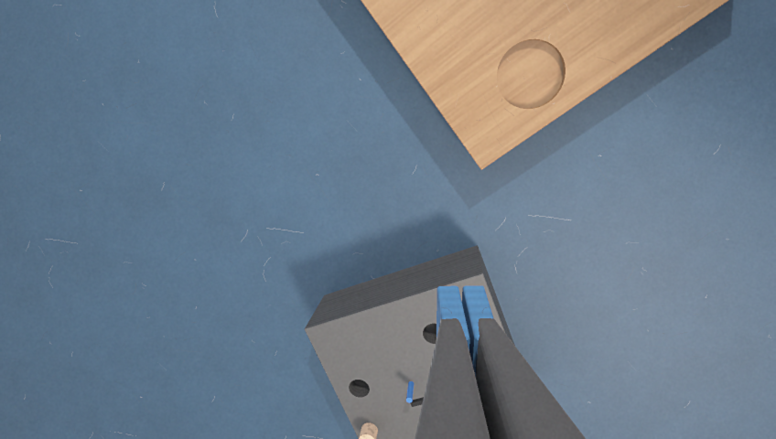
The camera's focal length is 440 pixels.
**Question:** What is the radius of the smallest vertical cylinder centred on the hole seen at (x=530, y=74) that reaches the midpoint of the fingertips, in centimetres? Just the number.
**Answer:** 7.3

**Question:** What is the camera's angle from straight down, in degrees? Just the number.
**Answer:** 18

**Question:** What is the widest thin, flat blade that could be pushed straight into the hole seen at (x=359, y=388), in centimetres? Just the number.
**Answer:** 1.6

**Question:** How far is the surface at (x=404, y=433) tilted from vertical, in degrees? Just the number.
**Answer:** 90

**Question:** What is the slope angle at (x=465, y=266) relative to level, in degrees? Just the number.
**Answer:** 90

